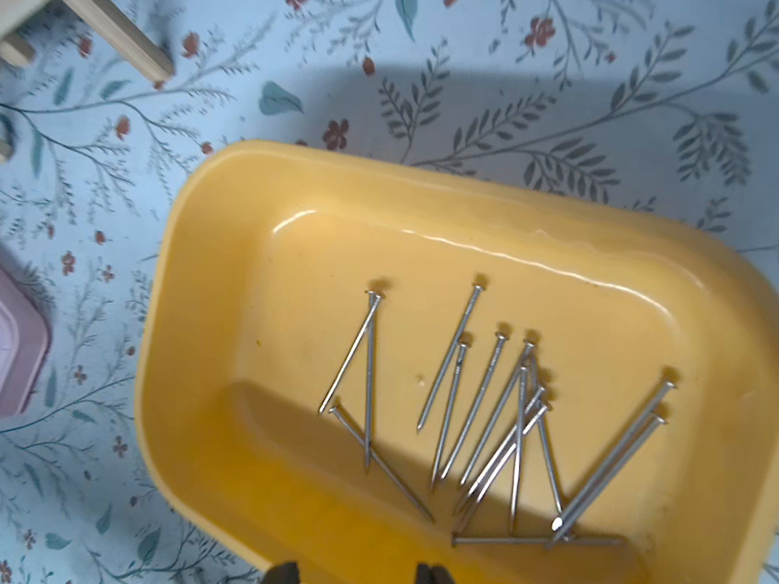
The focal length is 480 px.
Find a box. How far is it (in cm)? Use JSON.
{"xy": [194, 313], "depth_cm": 25.0}
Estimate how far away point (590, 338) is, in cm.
20.6
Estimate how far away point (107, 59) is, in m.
0.345
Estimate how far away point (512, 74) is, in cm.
22.4
